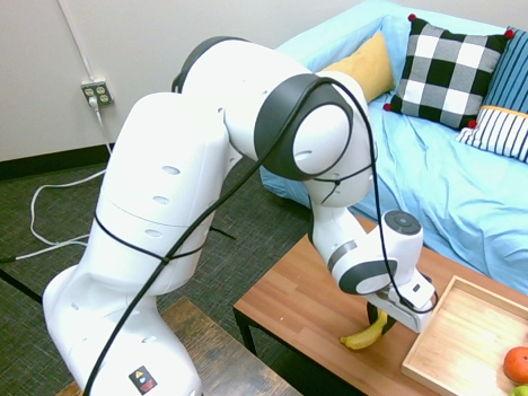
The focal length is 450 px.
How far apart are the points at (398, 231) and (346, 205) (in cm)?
18.4
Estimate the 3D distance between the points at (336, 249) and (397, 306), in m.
0.215
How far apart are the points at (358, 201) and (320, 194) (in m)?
0.052
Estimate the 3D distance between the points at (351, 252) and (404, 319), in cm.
24.1
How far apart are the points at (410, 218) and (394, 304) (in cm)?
21.3
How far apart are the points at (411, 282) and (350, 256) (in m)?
0.168
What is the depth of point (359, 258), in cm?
78.2
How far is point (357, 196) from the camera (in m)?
0.619
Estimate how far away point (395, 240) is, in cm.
78.9
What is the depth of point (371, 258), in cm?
78.3
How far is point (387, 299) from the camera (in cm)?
94.6
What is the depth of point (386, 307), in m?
0.964
